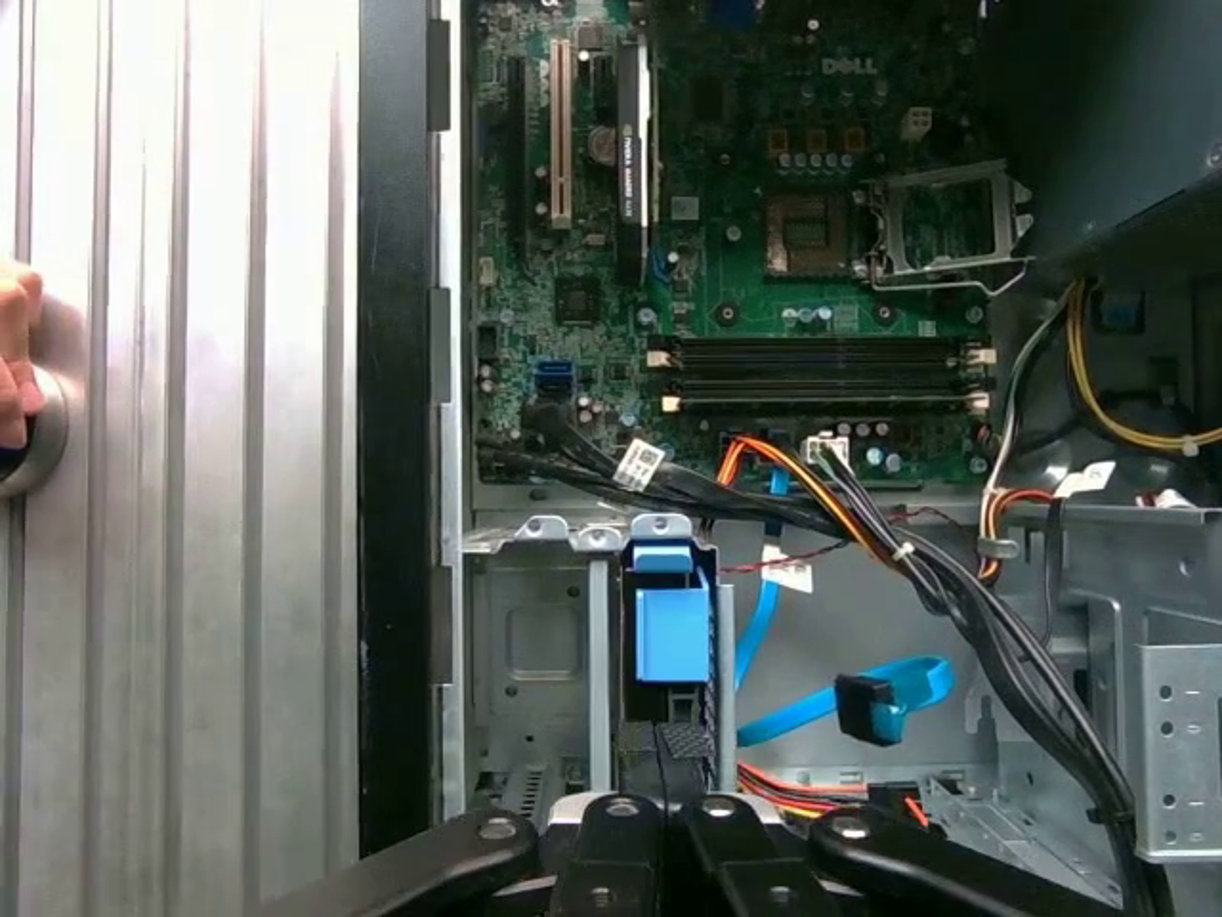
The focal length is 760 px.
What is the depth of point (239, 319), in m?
0.38
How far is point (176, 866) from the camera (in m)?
0.37
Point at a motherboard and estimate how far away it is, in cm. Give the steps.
Pixel: (745, 205)
Endpoints: (476, 243), (1012, 243)
Apparent size = 1012 - 476 = 536 px
Physical size ≈ 24.5 cm
Distance = focal length · physical size / apparent size = 760 · 24.5 / 536 = 34.7 cm
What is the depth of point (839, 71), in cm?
36.2
